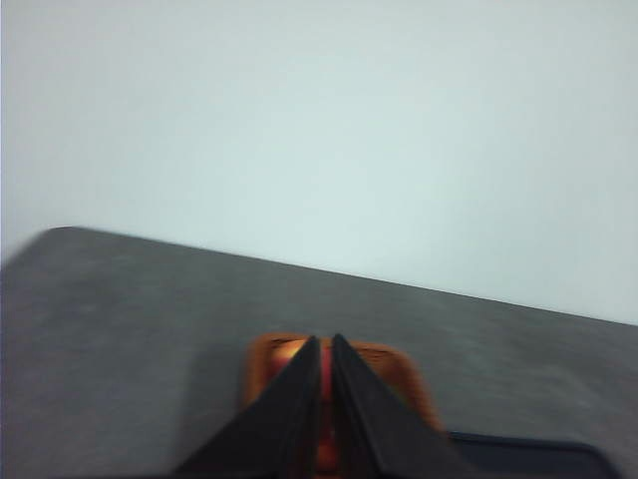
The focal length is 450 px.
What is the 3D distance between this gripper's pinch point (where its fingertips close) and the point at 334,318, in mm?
591

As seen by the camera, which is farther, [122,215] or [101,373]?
[122,215]

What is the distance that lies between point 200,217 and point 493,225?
1.731 feet

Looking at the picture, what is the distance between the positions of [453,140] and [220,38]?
397 millimetres

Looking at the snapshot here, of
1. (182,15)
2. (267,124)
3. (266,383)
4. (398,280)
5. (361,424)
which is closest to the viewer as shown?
(361,424)

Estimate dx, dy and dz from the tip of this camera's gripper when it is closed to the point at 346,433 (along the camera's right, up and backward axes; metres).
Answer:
(0.003, -0.013, 0.024)

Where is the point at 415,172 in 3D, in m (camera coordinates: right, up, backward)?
(0.151, 0.116, -0.774)

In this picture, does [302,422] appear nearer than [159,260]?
Yes

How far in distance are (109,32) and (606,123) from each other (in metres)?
0.798

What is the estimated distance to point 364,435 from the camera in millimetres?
77

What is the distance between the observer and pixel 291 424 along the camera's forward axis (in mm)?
80

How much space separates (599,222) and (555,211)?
98 millimetres

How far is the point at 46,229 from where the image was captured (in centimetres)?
73.4

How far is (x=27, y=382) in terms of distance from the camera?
45.1 centimetres

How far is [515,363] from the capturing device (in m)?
0.725

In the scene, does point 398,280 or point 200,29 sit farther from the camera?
point 398,280

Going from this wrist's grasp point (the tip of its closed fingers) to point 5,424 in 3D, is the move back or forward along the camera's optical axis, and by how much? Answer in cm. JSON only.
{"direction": "forward", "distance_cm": 28.1}

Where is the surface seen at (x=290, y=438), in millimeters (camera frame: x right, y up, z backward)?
(-6, -34, -78)

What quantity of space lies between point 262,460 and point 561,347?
876 mm

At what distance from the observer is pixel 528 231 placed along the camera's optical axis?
0.855 meters

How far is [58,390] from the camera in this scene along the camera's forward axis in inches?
17.81

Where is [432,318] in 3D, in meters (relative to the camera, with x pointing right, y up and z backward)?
(0.184, -0.137, -0.789)

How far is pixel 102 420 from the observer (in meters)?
0.436

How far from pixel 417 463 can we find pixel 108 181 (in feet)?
2.451

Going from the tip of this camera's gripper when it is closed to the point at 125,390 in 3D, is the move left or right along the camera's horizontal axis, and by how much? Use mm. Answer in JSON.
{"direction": "left", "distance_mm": 211}

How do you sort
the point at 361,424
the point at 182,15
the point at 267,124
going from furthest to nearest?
the point at 267,124 > the point at 182,15 > the point at 361,424

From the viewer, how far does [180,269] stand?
0.718 metres
